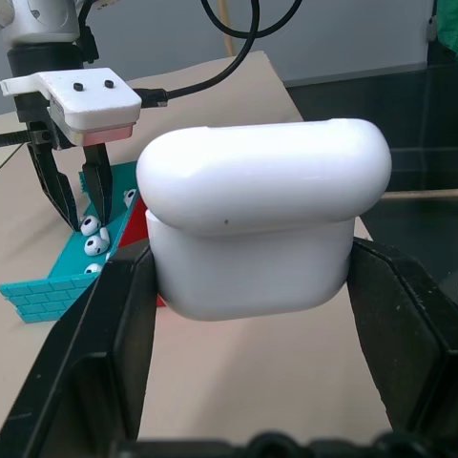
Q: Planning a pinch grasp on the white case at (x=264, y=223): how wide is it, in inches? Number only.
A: 1.8
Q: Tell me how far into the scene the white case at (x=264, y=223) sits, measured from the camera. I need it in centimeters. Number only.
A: 7.4
